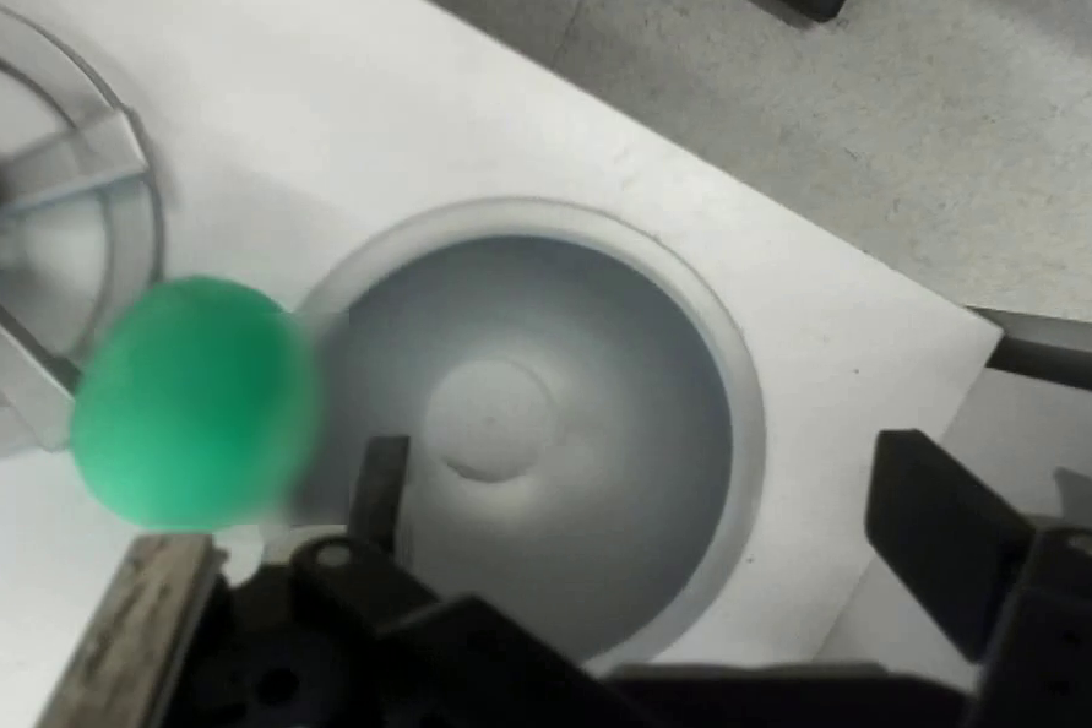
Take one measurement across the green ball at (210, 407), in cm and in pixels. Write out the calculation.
Real size ≈ 6.0 cm
Edges: (78, 385), (315, 425)
Size in pixels = √((315 - 78)² + (425 - 385)²) = 240 px
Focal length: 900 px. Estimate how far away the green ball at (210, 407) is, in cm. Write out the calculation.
Depth = focal length · real size / size in pixels = 900 · 6.0 / 240 = 22.5 cm
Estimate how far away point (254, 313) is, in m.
0.233
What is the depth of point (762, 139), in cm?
73.7
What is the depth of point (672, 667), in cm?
10.6
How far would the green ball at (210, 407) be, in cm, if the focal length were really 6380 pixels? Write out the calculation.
Depth = focal length · real size / size in pixels = 6380 · 6.0 / 240 = 159.5 cm
